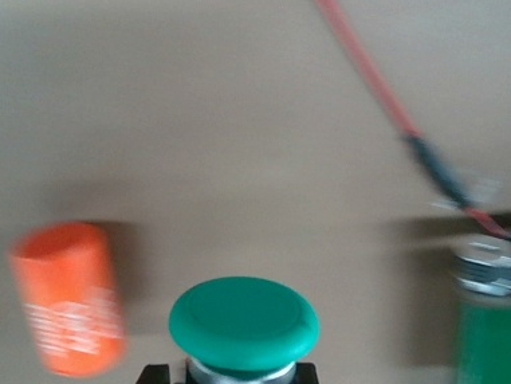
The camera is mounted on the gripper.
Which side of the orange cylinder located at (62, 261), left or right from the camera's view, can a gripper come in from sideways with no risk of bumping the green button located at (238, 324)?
left

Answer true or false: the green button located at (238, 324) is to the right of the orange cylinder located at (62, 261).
true

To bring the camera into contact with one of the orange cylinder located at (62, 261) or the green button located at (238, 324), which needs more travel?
the orange cylinder

